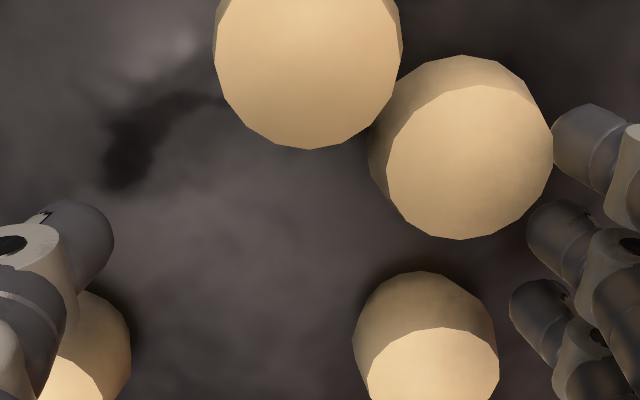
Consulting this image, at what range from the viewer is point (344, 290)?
0.681ft

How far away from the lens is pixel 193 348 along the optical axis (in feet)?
0.723

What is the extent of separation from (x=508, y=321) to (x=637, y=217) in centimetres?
11.7

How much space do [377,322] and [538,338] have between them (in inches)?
2.13

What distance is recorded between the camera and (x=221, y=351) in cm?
22.1

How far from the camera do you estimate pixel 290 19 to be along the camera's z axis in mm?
119

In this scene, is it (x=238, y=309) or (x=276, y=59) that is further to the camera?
(x=238, y=309)

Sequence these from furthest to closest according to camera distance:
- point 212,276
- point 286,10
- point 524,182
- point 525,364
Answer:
1. point 525,364
2. point 212,276
3. point 524,182
4. point 286,10

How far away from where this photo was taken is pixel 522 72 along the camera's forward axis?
16.8 centimetres

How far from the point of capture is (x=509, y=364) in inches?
8.96

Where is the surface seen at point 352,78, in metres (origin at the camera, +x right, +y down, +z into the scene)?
(0.008, -0.030, 0.125)

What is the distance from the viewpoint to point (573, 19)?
16.1 cm

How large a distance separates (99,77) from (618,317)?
16.5 centimetres

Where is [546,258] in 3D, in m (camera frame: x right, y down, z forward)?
(0.068, 0.017, 0.151)

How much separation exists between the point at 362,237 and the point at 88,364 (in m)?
0.110

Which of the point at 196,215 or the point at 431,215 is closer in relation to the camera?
the point at 431,215

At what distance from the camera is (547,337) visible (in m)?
0.154

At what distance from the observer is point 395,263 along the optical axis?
20.2 cm

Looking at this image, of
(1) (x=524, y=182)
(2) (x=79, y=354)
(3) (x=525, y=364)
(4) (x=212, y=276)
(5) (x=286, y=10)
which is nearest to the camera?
(5) (x=286, y=10)

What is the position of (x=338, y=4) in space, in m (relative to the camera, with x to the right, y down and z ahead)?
(0.004, -0.047, 0.120)

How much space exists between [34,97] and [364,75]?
0.379ft

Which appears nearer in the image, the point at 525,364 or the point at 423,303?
the point at 423,303

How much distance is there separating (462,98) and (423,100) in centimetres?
1.0
